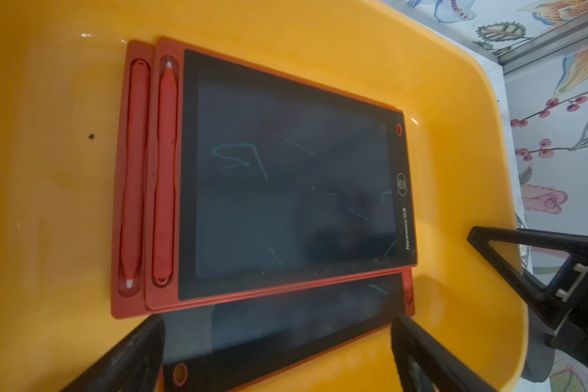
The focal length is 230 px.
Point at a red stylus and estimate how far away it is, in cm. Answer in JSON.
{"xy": [139, 78], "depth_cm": 12.9}
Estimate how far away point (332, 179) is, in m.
0.183
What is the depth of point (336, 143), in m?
0.189
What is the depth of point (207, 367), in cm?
13.4
